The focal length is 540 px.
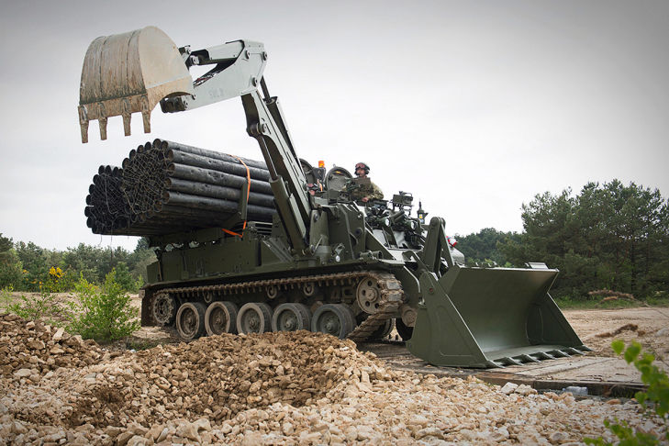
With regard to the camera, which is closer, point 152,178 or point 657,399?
point 657,399

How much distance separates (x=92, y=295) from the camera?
1092 centimetres

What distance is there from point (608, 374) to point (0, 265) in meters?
23.3

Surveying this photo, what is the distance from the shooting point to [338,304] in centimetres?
910

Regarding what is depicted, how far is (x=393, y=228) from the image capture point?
9898mm

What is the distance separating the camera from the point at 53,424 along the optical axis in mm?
4695

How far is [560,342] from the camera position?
803 cm

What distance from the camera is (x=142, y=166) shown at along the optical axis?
10.2 metres

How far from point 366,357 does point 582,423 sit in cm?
294

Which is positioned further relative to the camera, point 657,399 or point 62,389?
point 62,389

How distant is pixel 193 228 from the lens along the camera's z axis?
1178 centimetres

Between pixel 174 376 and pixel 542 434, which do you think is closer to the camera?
pixel 542 434

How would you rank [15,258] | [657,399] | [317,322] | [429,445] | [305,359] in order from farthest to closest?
[15,258], [317,322], [305,359], [429,445], [657,399]

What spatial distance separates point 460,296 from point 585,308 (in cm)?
1358

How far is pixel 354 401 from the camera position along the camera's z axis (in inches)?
187

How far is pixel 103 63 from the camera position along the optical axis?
5977 millimetres

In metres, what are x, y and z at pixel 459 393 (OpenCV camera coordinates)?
(1.20, 1.64, 5.17)

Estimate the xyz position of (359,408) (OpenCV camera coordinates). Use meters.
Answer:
(0.21, 1.55, 4.48)

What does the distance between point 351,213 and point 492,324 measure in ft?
9.96

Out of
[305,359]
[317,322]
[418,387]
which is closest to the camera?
[418,387]

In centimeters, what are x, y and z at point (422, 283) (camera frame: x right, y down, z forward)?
(114, 77, 693)

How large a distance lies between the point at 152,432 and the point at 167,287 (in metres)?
8.66

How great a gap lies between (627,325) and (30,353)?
31.5 ft
